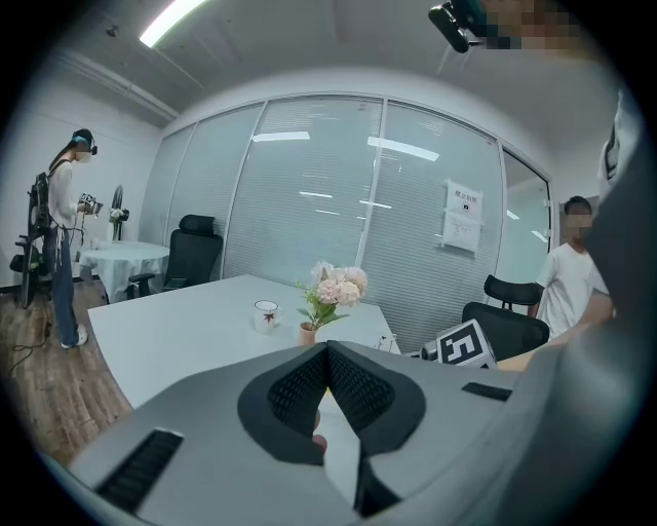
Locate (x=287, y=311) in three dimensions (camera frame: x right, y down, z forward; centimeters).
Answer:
(-18.7, 22.4, 68.0)

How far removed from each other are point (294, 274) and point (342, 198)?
0.642m

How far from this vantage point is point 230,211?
1159mm

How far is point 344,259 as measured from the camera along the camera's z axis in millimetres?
1054

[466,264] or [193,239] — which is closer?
[466,264]

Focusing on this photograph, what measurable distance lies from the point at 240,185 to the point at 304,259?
2.822 ft

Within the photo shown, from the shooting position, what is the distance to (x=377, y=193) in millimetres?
992

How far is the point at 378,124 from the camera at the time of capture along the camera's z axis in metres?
0.940

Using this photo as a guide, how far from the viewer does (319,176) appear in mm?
1037

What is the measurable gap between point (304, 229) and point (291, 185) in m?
0.361

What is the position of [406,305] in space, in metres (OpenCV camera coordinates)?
(0.546, 0.302, 1.010)

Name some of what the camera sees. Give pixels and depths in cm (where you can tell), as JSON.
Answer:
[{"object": "paper notice", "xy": [462, 219], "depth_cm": 89.8}, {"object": "glass wall", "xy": [309, 207]}]

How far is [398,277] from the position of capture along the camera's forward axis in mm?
1009

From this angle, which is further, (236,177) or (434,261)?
(236,177)

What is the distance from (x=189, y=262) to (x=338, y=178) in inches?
54.93

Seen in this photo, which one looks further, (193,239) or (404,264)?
(193,239)

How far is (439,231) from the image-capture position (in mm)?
944

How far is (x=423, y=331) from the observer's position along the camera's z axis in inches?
39.29
